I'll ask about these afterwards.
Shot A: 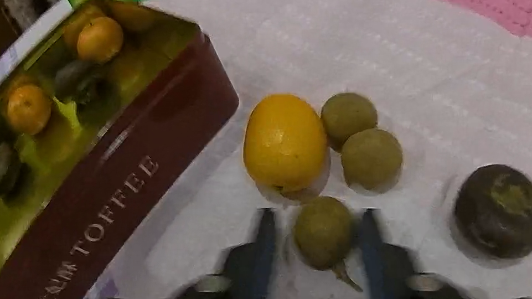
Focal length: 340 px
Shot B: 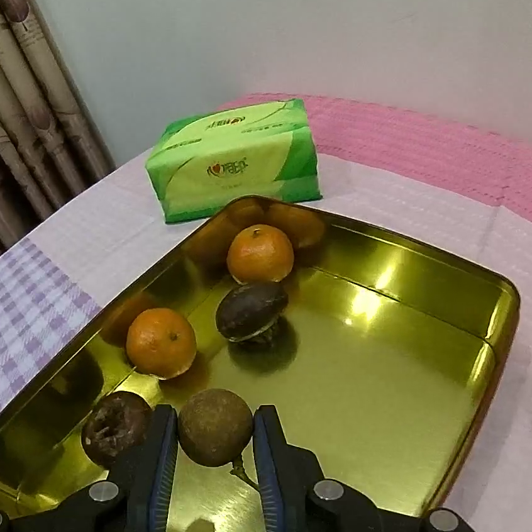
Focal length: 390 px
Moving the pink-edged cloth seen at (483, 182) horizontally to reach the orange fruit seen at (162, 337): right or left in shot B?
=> left
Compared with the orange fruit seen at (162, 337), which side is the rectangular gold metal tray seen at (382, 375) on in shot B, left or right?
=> right
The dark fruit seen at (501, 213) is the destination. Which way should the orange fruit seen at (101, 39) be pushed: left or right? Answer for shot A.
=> right
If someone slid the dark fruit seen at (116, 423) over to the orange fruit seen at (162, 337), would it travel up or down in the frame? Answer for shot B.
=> up
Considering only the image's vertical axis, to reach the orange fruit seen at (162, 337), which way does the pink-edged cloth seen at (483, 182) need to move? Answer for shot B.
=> down
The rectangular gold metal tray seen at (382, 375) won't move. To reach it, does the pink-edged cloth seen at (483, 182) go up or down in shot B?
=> down
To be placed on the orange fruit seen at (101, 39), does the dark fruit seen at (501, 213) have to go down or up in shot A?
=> up
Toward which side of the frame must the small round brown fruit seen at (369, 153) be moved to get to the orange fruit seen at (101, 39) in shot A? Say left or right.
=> left
